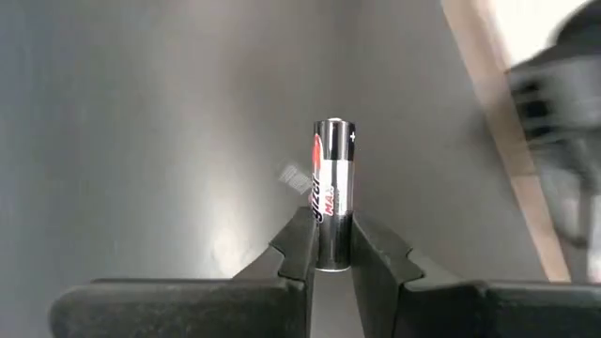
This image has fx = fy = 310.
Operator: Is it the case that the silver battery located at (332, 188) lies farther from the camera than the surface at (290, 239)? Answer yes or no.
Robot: yes
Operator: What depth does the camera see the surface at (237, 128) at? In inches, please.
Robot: 10.2in
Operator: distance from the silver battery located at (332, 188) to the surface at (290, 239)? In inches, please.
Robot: 1.2in
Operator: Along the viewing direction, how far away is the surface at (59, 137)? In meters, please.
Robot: 0.263m
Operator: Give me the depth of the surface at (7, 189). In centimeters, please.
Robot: 25.4cm
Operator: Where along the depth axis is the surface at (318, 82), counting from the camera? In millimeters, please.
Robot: 265mm
